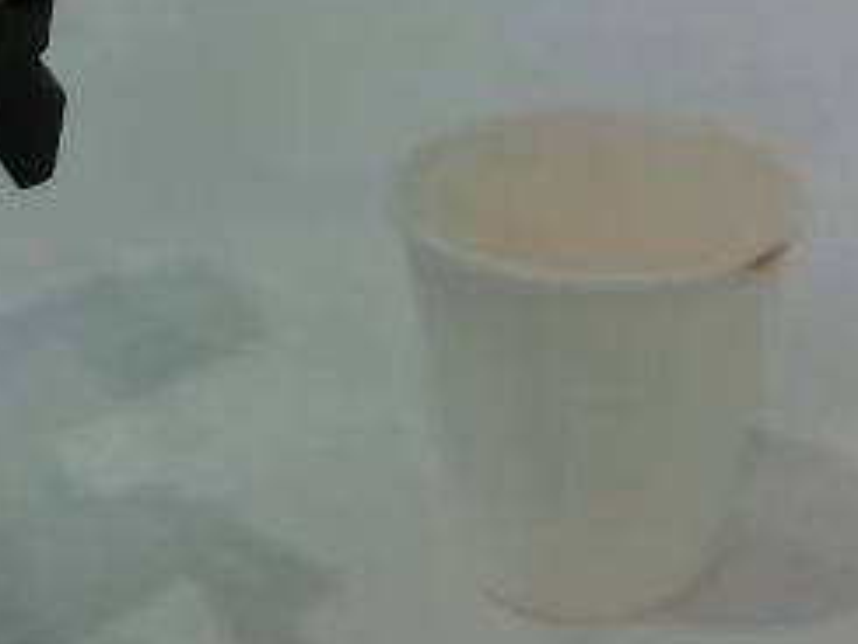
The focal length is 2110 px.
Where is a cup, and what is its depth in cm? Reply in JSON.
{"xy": [642, 397], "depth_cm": 38.4}
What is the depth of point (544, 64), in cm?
64.8
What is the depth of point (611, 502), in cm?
40.1
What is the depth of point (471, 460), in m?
0.412
